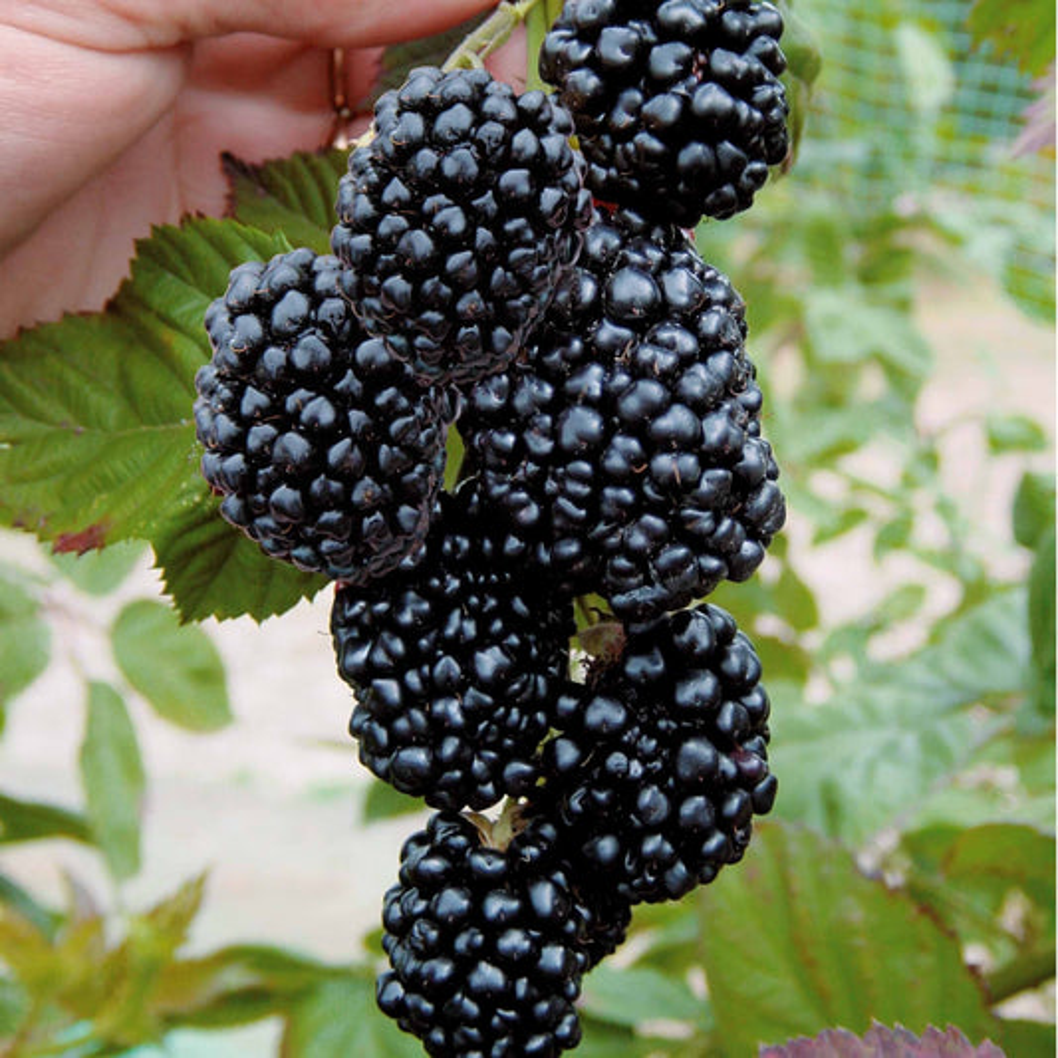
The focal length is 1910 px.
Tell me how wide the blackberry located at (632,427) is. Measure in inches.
About 1.2 inches
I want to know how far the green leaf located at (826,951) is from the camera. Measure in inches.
About 10.1 inches
